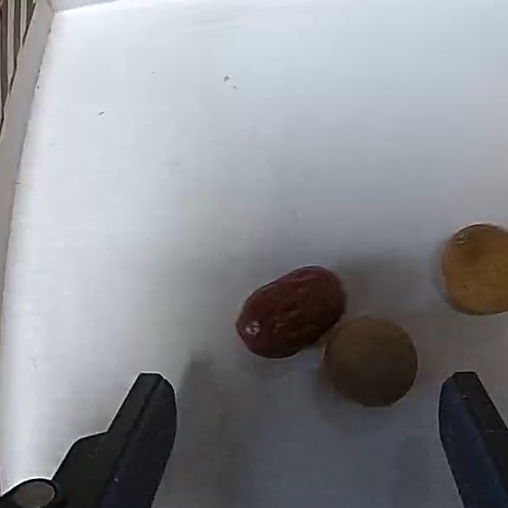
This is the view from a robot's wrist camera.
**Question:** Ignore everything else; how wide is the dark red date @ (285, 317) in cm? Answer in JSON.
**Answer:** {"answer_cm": 1.8}

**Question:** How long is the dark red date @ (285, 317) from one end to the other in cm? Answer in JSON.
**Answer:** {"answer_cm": 2.8}

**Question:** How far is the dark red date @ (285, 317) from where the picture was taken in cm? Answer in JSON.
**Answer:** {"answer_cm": 13.5}

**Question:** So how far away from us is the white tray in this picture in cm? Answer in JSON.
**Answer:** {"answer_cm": 17.7}

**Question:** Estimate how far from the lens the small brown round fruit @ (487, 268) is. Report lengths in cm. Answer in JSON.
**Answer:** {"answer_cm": 13.6}

